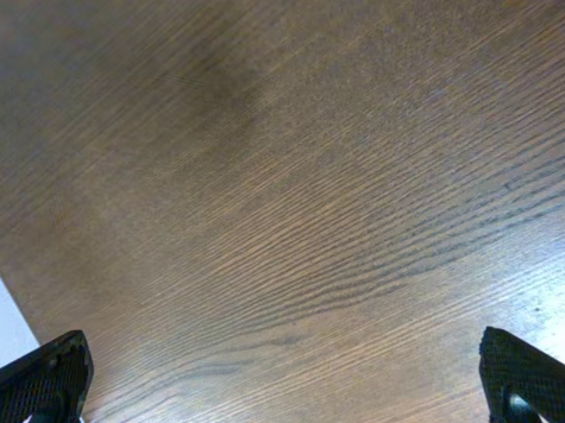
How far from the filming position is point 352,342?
0.793 ft

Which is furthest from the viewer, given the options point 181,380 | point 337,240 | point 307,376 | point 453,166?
point 181,380

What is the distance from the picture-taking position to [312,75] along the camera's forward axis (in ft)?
0.716

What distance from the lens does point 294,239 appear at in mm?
238

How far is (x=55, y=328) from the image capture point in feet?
0.950

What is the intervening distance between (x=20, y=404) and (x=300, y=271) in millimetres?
180

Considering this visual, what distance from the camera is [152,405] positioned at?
0.928 ft

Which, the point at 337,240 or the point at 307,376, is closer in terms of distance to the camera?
the point at 337,240

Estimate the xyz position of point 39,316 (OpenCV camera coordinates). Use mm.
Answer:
(-186, 81, 291)

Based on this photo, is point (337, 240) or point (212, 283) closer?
point (337, 240)

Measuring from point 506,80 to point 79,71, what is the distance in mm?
254

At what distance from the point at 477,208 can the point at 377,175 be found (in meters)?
0.057

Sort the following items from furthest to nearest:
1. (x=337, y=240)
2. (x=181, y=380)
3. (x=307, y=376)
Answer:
(x=181, y=380), (x=307, y=376), (x=337, y=240)

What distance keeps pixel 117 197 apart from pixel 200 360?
0.126 m

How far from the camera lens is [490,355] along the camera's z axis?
0.092 metres

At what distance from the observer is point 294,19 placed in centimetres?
21.5

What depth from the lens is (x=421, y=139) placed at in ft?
0.697

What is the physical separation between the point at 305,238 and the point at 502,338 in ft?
0.501

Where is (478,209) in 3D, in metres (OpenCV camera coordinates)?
(0.108, -0.001, 0.213)

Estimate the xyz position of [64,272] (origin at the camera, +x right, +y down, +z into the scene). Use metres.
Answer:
(-0.159, 0.045, 0.278)

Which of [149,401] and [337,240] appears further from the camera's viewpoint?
[149,401]

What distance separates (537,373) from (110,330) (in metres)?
0.275

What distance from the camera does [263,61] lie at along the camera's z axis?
222mm
